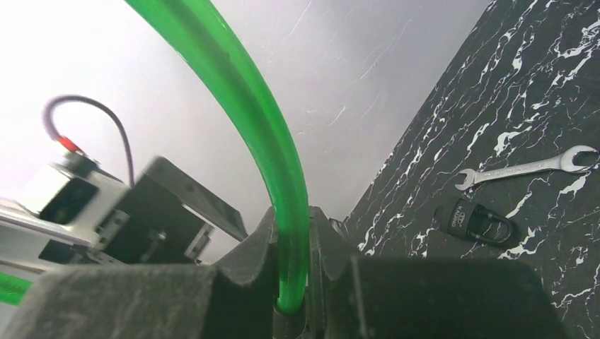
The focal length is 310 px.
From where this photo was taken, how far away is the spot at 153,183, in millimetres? 285 mm
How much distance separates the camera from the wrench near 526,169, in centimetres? 39.8 cm
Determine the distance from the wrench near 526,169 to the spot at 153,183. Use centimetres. 44.9 cm
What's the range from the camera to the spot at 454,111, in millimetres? 579 mm
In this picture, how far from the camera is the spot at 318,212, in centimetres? 13.2 cm
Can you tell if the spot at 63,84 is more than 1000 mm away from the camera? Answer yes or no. No
